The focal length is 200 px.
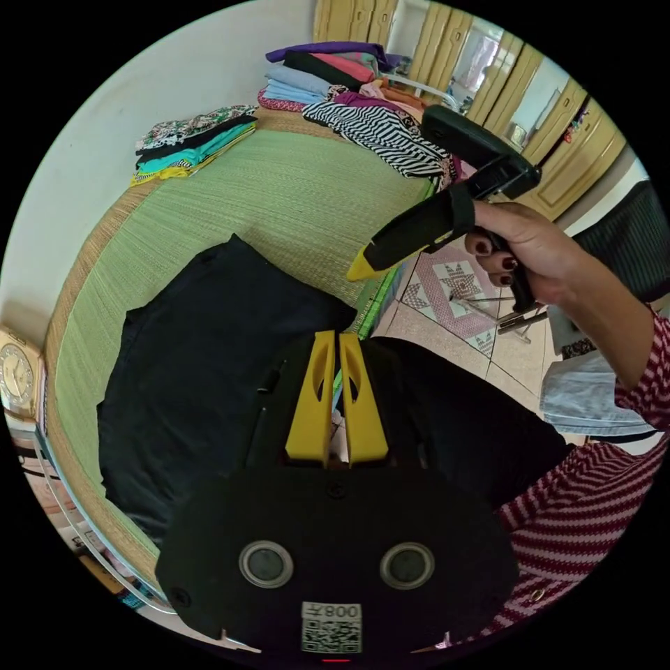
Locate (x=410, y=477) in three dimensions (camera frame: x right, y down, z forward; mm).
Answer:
(22, 41, 49)

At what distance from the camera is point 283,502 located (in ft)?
0.143

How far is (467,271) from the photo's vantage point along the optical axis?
103.6 cm

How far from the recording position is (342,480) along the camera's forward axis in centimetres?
5.0

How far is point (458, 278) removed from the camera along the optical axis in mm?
1030

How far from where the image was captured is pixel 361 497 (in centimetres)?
4.6

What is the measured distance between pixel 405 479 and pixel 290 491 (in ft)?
0.114

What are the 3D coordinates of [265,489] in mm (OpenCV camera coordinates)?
(-21, 44, 46)

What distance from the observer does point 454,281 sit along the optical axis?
102.7 centimetres

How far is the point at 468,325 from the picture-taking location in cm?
101.7

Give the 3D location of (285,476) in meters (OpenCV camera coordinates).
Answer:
(-0.016, 0.041, 0.050)

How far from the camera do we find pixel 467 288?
3.374 ft

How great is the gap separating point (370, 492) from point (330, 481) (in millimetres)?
12

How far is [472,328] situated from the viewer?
3.336 feet
